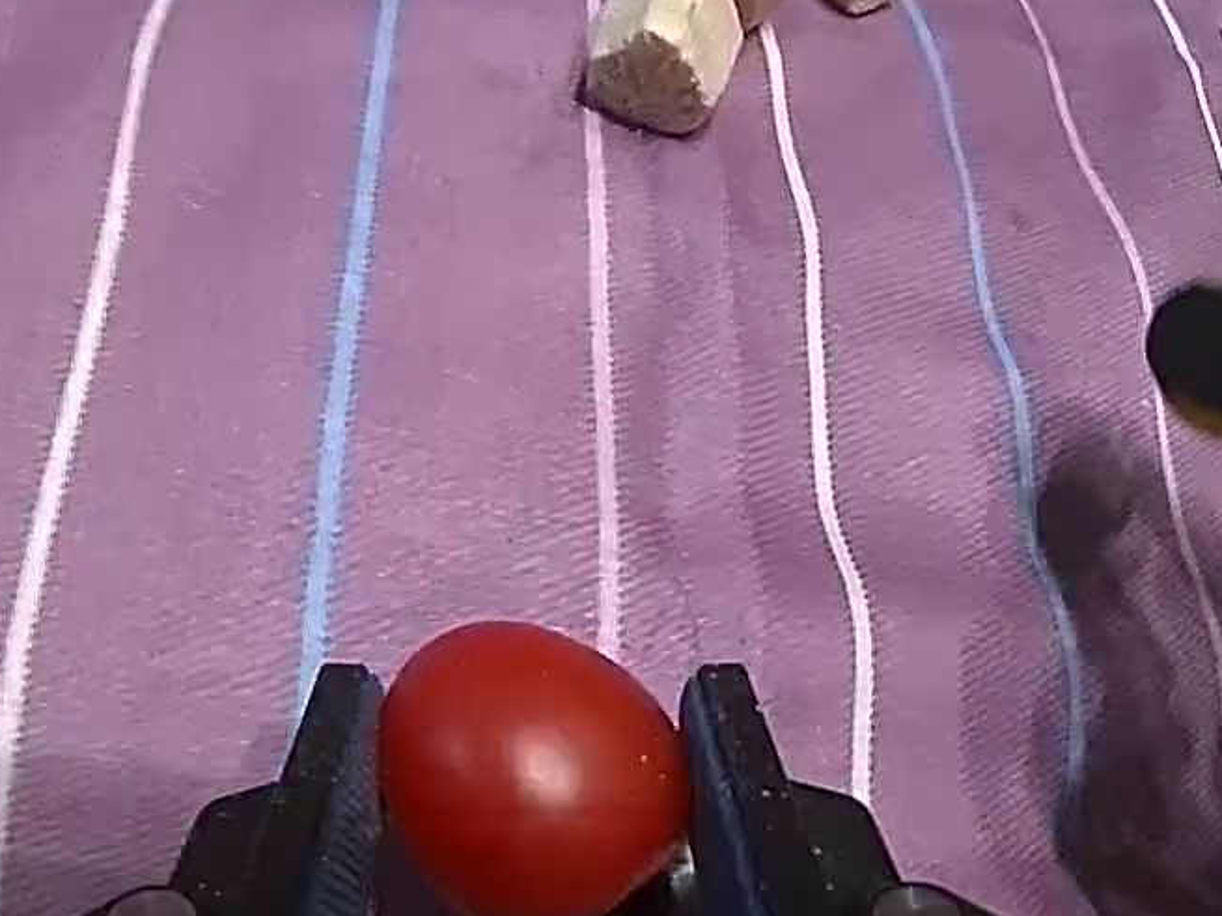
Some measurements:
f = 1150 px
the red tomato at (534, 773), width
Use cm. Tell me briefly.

I'd estimate 3.0 cm.

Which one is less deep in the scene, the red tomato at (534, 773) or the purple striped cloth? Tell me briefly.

The red tomato is closer.

